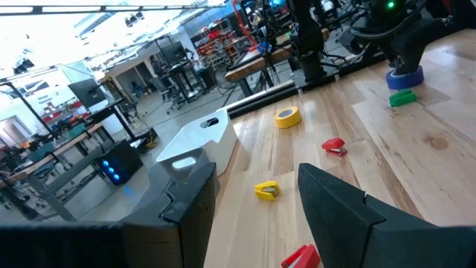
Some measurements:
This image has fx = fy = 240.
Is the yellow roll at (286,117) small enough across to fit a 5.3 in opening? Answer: Yep
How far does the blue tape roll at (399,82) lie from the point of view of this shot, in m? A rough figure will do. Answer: 0.47
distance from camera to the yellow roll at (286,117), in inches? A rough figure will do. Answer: 22
